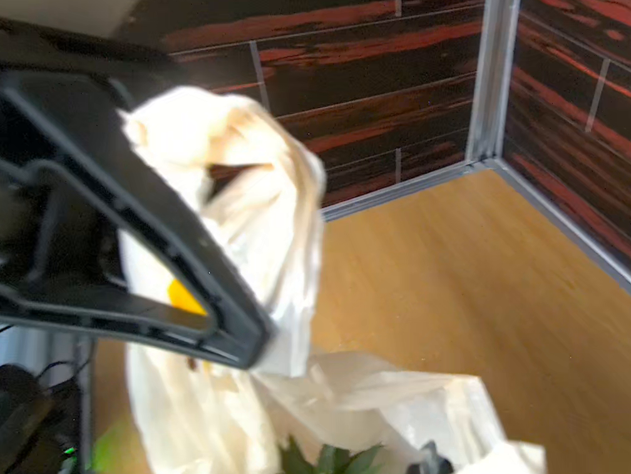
Relative to the camera, the surface at (389, 29) sits at a depth of 26.5 in.
Of the surface at (9, 46) and the surface at (178, 29), the one farther from the camera is the surface at (178, 29).
The image puts the surface at (82, 91) at a depth of 4.5 in.
Comparing the surface at (15, 434) with the surface at (268, 288), the object at greater depth is the surface at (15, 434).
Measured from the camera, the surface at (300, 366) is 4.7 in away.
distance from the surface at (389, 29) to the surface at (9, 46) is roughly 25.5 in
